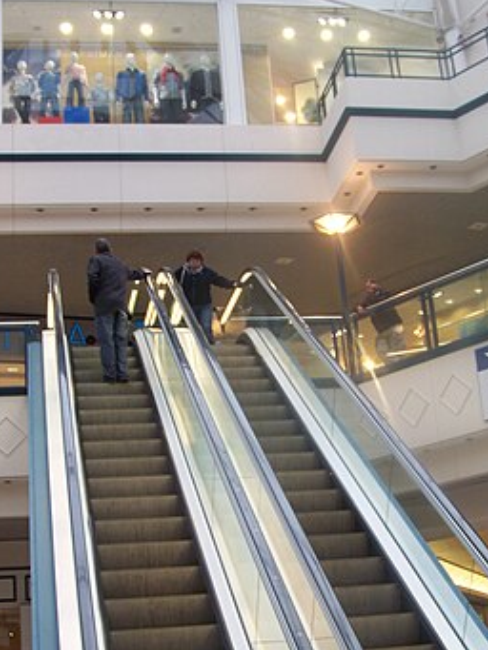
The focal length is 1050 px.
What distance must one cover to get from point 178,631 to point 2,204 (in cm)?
1139

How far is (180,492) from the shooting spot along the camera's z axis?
8.37 meters

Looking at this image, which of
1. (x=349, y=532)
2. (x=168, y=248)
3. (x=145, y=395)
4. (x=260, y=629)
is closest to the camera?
(x=260, y=629)

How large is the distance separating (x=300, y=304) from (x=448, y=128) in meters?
7.14

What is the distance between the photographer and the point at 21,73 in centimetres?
1860

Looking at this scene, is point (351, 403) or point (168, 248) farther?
point (168, 248)

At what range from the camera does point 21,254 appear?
18.5 meters

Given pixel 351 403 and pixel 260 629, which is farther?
pixel 351 403

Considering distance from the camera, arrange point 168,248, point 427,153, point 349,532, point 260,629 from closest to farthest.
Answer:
point 260,629 < point 349,532 < point 427,153 < point 168,248

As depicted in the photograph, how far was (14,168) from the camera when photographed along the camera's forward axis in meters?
16.8

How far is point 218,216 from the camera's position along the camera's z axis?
17576mm

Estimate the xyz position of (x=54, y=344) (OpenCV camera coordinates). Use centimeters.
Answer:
(-198, 20, 1091)

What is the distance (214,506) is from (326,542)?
86 centimetres

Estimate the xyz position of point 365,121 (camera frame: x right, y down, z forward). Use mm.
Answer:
(1828, -3087, 16220)

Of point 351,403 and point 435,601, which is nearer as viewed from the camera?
point 435,601

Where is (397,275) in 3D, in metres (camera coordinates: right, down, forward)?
(3.08, -0.99, 21.42)

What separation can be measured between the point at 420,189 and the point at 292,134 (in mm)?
2539

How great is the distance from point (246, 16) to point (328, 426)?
43.6 feet

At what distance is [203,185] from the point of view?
1735cm

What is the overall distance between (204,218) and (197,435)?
9.53 meters

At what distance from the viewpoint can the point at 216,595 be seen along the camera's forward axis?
22.0 feet

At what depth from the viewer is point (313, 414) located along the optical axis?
9.73m

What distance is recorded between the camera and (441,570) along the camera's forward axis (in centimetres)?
680
